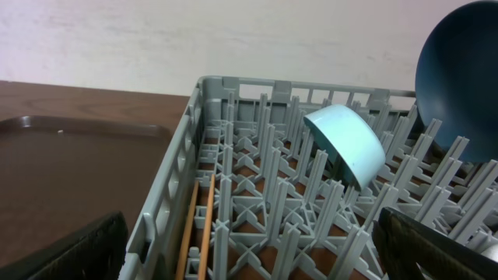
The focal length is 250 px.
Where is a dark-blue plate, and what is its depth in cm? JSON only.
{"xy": [459, 70], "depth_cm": 38.3}
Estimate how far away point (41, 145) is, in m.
0.380
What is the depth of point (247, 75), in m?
0.584
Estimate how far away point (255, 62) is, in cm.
56.9
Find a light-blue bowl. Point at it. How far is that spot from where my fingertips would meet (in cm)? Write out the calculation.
Where the fingertips would meet: pixel (246, 231), depth ≈ 9.5 cm
Light-blue bowl: pixel (347, 144), depth ≈ 27.2 cm
Ahead = object depth - fingertip depth = 27.2 - 9.5 = 17.7 cm
Right of the fingertips ≈ 10.9 cm
Down from the fingertips ≈ -2.9 cm
Distance = √(ahead² + right² + down²) = √(17.7² + 10.9² + (-2.9)²) = 21.0 cm
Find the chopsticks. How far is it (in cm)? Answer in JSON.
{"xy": [207, 223], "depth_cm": 27.3}
